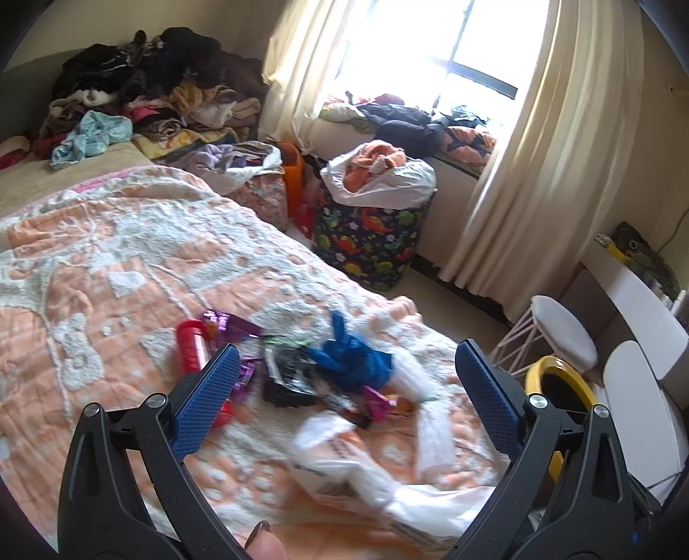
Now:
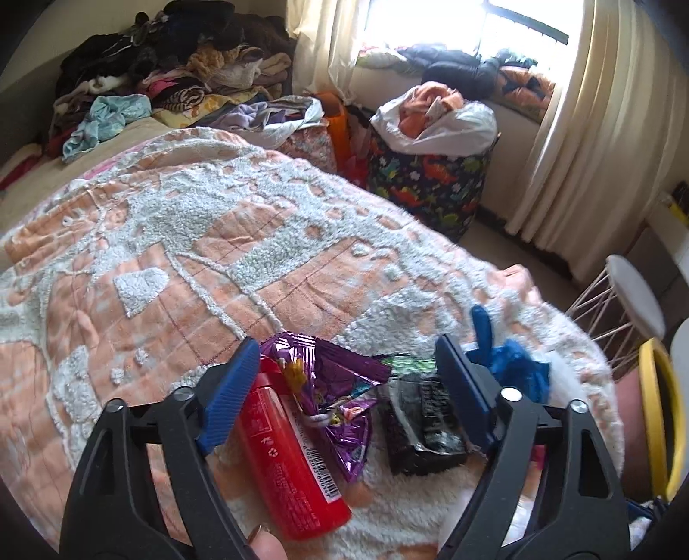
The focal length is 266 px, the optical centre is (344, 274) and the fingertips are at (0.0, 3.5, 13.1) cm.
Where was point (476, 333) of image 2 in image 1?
[334, 331]
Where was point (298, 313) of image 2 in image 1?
[222, 306]
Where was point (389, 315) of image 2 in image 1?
[279, 314]
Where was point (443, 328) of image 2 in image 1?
[316, 327]
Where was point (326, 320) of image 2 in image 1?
[238, 311]
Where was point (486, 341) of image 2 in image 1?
[338, 333]
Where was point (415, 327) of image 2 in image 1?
[296, 324]
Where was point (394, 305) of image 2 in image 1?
[284, 309]
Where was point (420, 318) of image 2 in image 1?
[301, 319]
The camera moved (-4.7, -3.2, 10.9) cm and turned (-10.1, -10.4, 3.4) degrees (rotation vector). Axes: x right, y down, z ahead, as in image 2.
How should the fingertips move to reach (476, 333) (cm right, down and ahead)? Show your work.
In image 1: (334, 331)
Lens distortion: too large to triangulate
Estimated depth ~ 15.5 cm
Right of the camera ~ 8.6 cm
Down from the camera ~ 3.9 cm
From the fingertips = (right, down, depth) - fingertips = (8.6, 3.9, 15.5) - (0.0, 3.5, 13.1) = (8.6, 0.4, 2.4) cm
Between the fingers? no
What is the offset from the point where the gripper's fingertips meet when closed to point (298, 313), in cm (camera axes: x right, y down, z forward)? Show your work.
In image 1: (222, 306)
Lens distortion: too large to triangulate
Estimated depth ~ 17.1 cm
Right of the camera = (x - centre x) * depth / focal length = (298 - 344) * 17.1 / 266 = -3.0 cm
Down from the camera = (y - centre y) * depth / focal length = (313 - 274) * 17.1 / 266 = 2.5 cm
From the fingertips = (right, down, depth) - fingertips = (-3.0, 2.5, 17.1) - (0.0, 3.5, 13.1) = (-3.0, -1.0, 4.0) cm
Between the fingers? no
